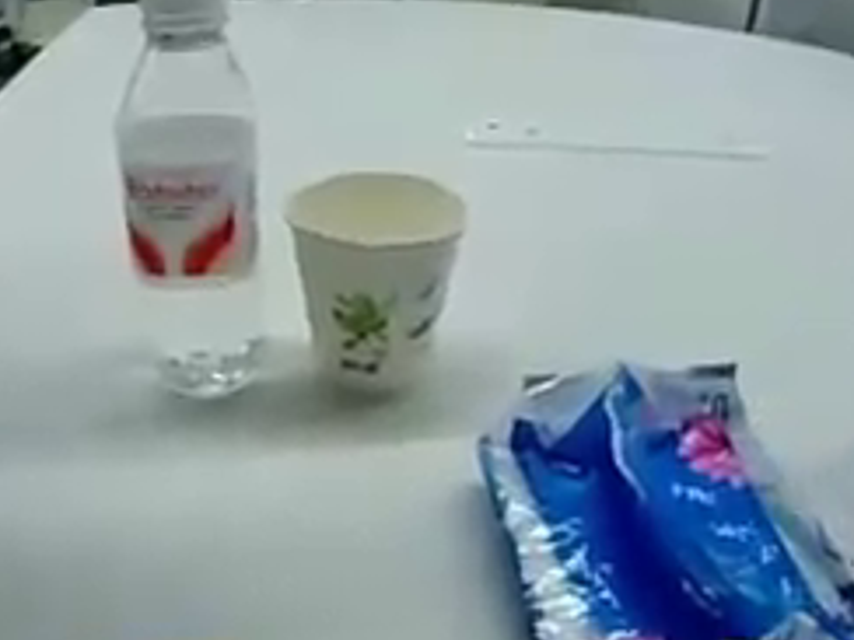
Question: Distance of the paper cup at (362, 316) from the lens? Roughly is fine.
Answer: about 12 inches

Question: How much jaw opening does the paper cup at (362, 316) require? Roughly is fine.
Answer: about 2 inches

Question: What would the paper cup at (362, 316) measure tip to tip? Roughly is fine.
Answer: about 4 inches

